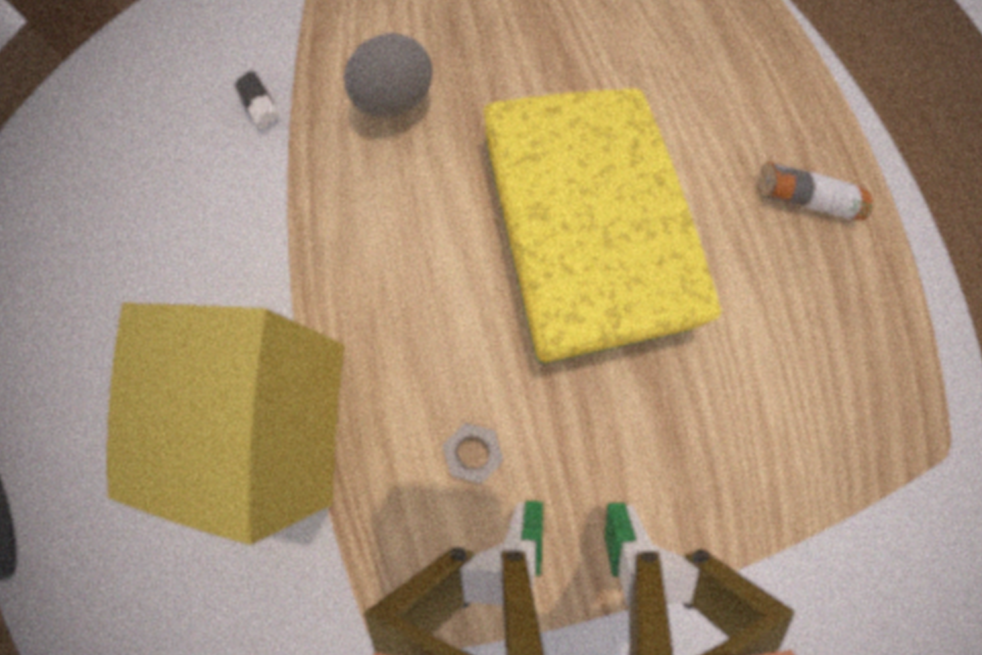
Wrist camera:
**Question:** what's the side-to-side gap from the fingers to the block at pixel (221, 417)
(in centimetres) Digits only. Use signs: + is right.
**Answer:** -9.5

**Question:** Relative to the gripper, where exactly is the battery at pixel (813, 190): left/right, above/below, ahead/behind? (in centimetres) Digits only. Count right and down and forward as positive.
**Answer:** [+11.6, -12.8, +5.3]

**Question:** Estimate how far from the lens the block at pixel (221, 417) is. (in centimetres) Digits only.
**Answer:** 9.4

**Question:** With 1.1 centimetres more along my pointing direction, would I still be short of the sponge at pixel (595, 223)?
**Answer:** Yep.

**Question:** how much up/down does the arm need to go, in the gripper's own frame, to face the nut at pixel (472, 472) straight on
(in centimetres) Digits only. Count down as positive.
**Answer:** -1.4

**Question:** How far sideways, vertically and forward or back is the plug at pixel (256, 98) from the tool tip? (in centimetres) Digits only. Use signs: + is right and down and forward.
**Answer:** [-15.5, -18.0, +4.7]

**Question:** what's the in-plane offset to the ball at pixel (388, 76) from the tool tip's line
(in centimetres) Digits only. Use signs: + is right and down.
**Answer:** [-7.2, -16.5]

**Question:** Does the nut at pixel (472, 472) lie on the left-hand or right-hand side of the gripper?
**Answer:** left

